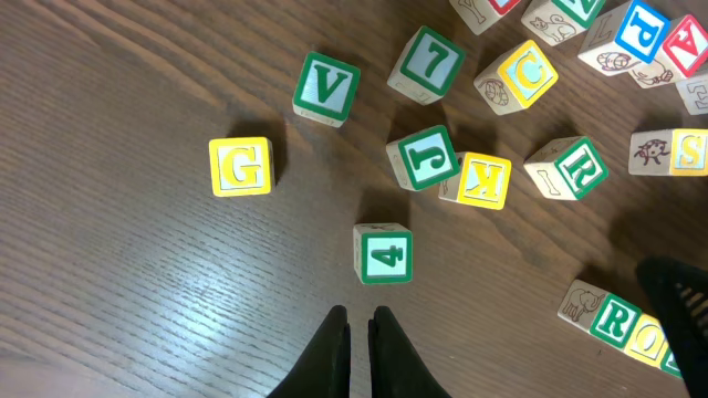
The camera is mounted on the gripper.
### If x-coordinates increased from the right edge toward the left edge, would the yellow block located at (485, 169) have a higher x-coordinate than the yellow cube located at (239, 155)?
no

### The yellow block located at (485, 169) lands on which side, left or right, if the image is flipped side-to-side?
left

